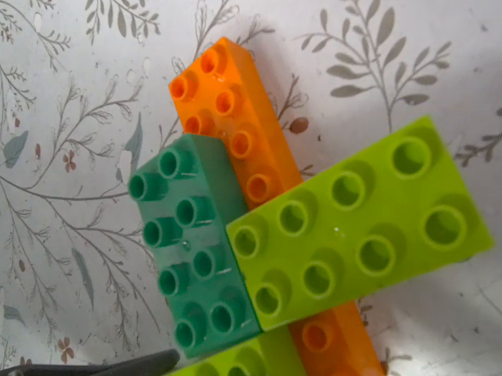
From the camera's viewpoint, the closer of the lime-green oblong studded plastic brick at (384, 218) and the orange brick at (333, 344) is the lime-green oblong studded plastic brick.
The estimate for the length of the lime-green oblong studded plastic brick at (384, 218) is 6.1 cm.
